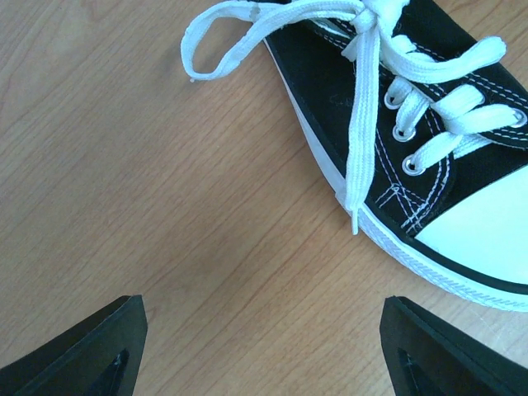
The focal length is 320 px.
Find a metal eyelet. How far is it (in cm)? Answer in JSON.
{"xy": [407, 167], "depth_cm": 13.8}
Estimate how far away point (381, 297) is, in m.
0.16
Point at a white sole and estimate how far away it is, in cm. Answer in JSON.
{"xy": [455, 284], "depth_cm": 13.3}
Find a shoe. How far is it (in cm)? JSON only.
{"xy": [424, 165], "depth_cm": 13.3}
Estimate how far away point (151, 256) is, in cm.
18.9
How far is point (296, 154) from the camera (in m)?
0.18
